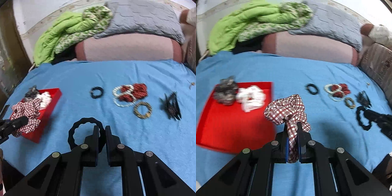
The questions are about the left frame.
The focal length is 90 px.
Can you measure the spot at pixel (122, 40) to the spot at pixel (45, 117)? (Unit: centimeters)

59.0

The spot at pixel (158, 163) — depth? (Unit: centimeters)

4.3

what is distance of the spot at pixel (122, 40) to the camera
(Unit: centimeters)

49.9

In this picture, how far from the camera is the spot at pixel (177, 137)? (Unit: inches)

6.2

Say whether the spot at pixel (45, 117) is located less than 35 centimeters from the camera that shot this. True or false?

True.

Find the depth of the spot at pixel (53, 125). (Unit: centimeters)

26.5

